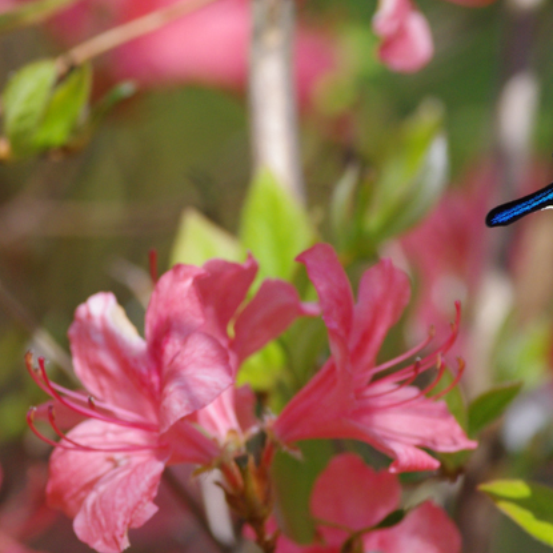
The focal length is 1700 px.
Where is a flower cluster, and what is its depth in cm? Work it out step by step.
Location: (207, 396)
Edges: (35, 428), (447, 344)
Size in pixels = √((447 - 35)² + (428 - 344)²) = 420 px
Physical size ≈ 7.2 cm
Distance = focal length · physical size / size in pixels = 1700 · 7.2 / 420 = 29.1 cm
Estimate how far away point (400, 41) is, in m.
0.37
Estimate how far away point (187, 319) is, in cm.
28.1
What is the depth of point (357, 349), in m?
0.29
